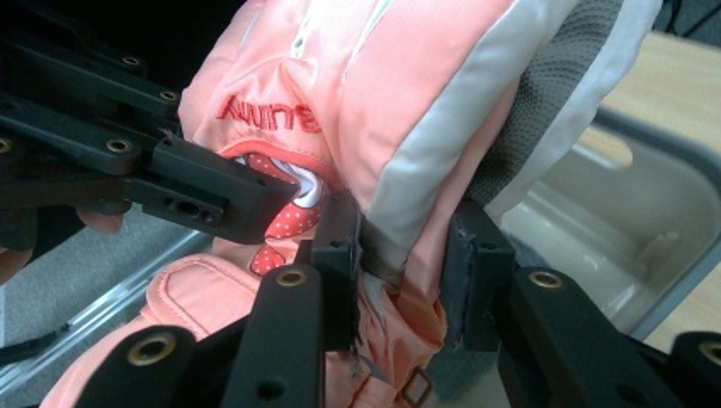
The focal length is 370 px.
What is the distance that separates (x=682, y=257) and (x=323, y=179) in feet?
0.606

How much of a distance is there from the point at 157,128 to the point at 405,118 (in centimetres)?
9.7

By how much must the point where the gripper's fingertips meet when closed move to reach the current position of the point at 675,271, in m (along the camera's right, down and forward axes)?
(0.139, 0.025, 0.059)

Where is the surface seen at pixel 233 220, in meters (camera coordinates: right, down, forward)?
(-0.031, 0.004, 0.090)

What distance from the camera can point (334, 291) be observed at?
0.074m

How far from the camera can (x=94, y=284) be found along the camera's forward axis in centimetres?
122.3

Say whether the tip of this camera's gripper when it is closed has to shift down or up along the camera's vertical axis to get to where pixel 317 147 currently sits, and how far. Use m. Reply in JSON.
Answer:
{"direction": "up", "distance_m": 0.022}

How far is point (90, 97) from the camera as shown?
0.118m

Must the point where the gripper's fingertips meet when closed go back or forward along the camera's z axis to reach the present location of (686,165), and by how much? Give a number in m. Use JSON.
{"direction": "forward", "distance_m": 0.065}

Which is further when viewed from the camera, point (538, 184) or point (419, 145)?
point (538, 184)

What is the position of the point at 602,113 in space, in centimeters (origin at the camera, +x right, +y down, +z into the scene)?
(13.1, -4.9, 19.7)

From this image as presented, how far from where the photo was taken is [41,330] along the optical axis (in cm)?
116.9

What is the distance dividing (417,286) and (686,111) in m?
0.314

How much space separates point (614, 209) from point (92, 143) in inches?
10.53

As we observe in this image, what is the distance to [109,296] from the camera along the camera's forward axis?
1.178 meters

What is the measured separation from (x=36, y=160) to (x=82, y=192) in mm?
10

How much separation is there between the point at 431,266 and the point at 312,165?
4.1 centimetres

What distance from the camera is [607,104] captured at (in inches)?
11.95

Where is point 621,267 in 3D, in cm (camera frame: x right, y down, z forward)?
(16.5, 4.0, 23.1)

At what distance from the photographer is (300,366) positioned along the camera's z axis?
1.88 inches

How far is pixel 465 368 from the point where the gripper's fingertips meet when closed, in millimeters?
158

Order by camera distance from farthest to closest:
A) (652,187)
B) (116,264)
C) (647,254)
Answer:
(116,264), (647,254), (652,187)

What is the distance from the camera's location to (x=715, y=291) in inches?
8.48

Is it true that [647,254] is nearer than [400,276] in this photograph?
No

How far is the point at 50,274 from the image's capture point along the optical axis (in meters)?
1.296

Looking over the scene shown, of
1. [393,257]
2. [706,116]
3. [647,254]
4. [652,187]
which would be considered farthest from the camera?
[706,116]

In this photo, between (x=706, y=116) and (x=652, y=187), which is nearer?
(x=652, y=187)
